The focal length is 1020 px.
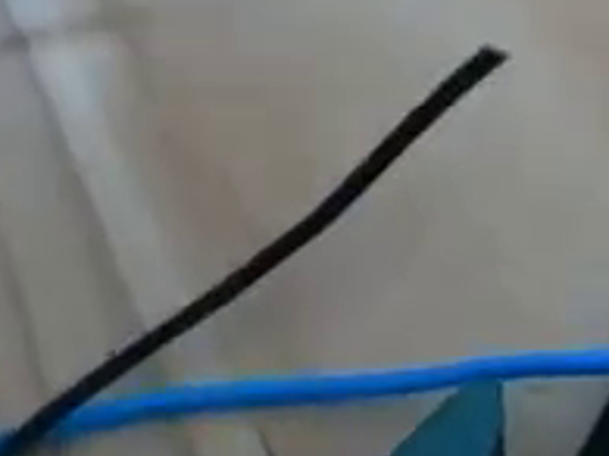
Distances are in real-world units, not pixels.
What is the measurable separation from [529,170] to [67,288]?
47 mm

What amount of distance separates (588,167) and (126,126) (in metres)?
0.048

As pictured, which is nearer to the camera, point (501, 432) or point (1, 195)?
point (501, 432)

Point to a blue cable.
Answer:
(298, 395)

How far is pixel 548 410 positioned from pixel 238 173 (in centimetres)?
4.0

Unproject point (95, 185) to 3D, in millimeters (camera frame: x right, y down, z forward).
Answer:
(-20, -4, 110)

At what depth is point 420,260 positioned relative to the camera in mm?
101

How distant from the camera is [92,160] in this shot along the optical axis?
0.111 metres

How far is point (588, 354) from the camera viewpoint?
0.307 ft

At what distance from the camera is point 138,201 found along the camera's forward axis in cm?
10.8

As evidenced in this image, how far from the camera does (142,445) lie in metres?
0.098

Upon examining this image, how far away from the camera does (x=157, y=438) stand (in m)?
0.098

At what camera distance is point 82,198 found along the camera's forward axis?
0.110 metres

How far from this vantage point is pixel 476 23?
4.25 inches

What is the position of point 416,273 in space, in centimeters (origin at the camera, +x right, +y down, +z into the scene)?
(1.1, 0.4, 10.1)
